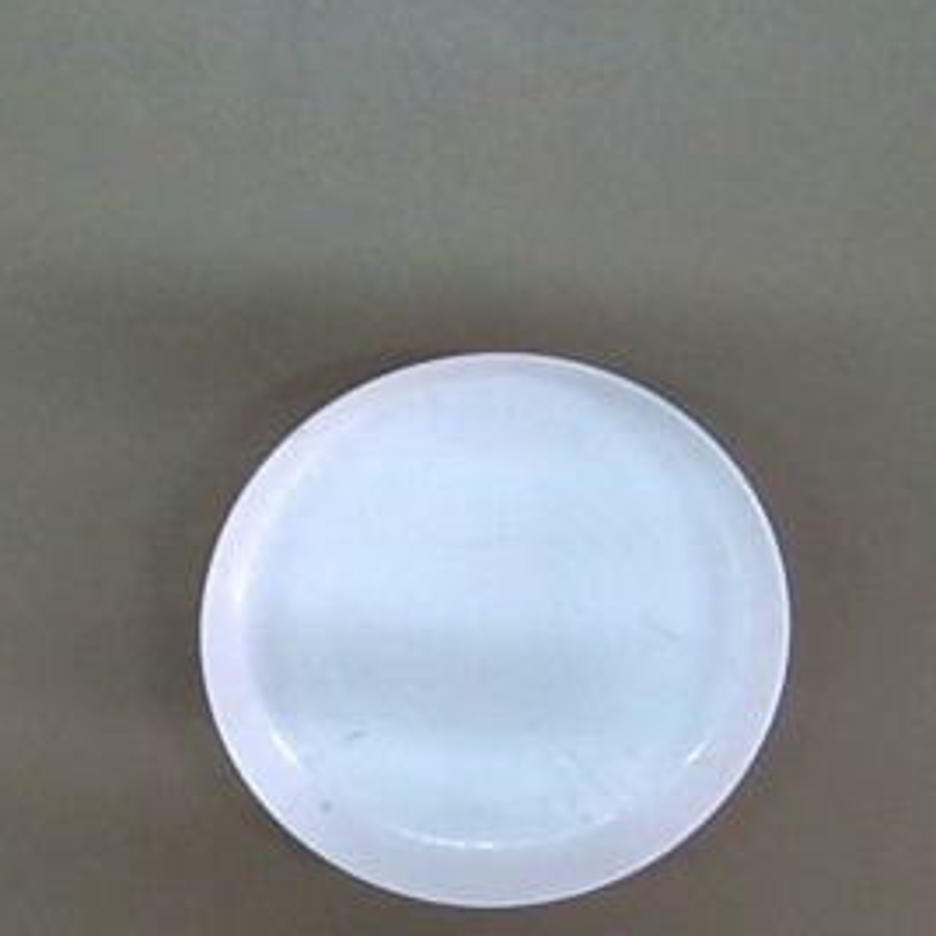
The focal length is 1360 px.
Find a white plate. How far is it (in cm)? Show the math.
Pixel: (497, 605)
Opposite edges: (204, 630), (787, 630)
Apparent size = 787 - 204 = 583 px
True size ≈ 18.3 cm
Depth = focal length * true size / apparent size = 1360 * 18.3 / 583 = 42.7 cm
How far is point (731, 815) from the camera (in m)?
0.46
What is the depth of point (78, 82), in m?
0.38
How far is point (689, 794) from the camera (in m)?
0.45
